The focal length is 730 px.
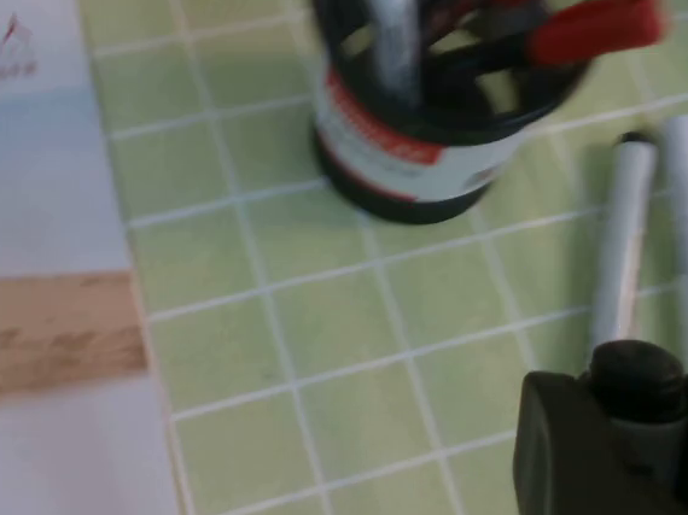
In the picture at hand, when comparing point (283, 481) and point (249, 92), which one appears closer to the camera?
point (283, 481)

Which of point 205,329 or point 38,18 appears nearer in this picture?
point 205,329

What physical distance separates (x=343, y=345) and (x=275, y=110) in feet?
0.350

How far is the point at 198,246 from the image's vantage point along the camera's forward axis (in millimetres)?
293

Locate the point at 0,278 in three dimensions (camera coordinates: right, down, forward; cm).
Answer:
(-13.1, 0.8, 28.0)

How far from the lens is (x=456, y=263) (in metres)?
0.301

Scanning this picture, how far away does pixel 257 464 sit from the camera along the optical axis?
26.8cm

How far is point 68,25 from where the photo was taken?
0.319 metres

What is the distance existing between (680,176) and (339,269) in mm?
149

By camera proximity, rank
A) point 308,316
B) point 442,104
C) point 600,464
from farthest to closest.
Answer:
point 308,316 → point 442,104 → point 600,464

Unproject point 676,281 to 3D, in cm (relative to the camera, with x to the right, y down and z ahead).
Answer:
(13.8, 1.0, 30.7)

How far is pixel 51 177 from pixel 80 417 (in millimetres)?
97

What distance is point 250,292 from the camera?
0.947 feet

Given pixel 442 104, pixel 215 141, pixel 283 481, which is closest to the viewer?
pixel 442 104

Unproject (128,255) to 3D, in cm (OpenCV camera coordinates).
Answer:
(-8.5, -0.1, 28.9)

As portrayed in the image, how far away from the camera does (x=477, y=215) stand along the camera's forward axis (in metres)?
0.309

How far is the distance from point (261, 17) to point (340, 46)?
0.400ft

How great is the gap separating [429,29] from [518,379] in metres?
0.137

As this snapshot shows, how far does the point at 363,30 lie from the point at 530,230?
11.8 centimetres

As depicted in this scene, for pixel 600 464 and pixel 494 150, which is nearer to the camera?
pixel 600 464

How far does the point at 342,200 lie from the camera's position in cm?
30.5

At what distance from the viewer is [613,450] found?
0.089 m

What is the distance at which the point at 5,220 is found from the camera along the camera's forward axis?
0.945ft
